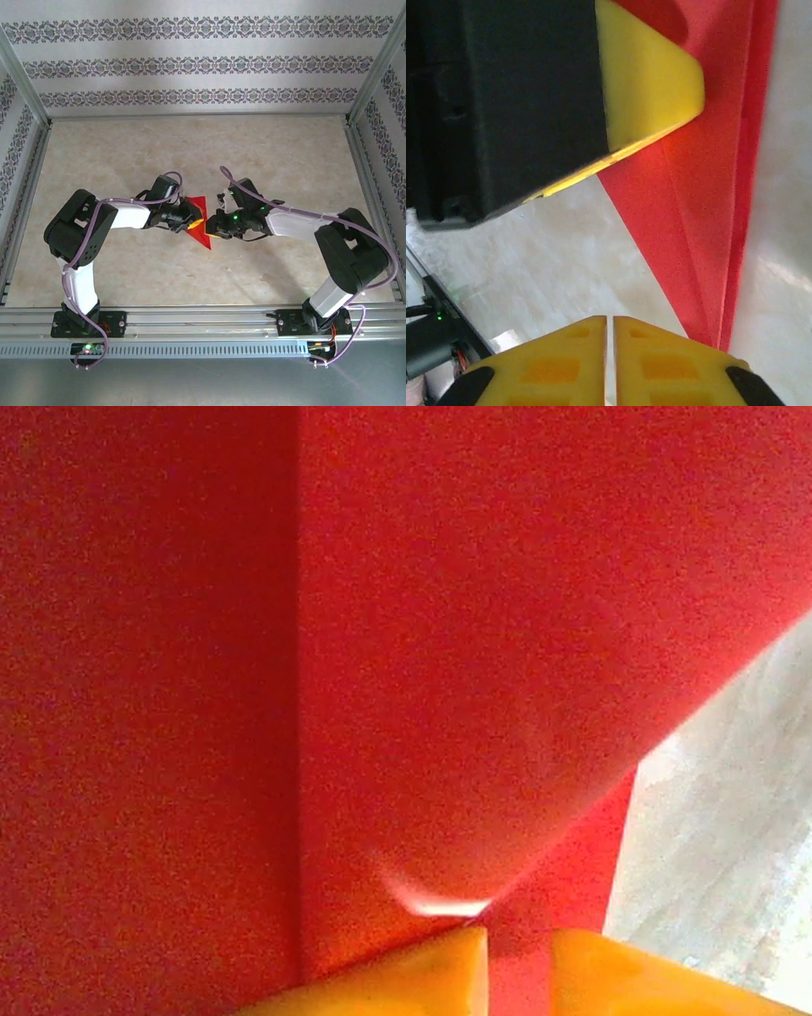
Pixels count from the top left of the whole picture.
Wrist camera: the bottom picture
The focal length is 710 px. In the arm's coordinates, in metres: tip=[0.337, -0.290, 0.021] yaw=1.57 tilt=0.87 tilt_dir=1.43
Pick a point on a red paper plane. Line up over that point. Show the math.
Red paper plane: at (490, 590)
Spot straight below the gripper: (491, 943)
Error right in the picture ≈ 0.001 m
Error up in the picture ≈ 0.051 m
Picture right, in the arm's axes = (cos(yaw), sin(yaw)) = (cos(1.57), sin(1.57)) = (0.001, 1.000)
Picture up, in the arm's axes = (-sin(yaw), cos(yaw)) = (-1.000, 0.001)
Move = error right × picture right + error up × picture up = 0.001 × (0.001, 1.000) + 0.051 × (-1.000, 0.001) = (-0.051, 0.001) m
New position = tip + move = (0.337, -0.290) + (-0.051, 0.001) = (0.286, -0.289) m
Length of the move = √((-0.051)² + 0.001²) = 0.051 m
Lined up already (within 0.02 m)? 0.051 ≥ 0.02, so no
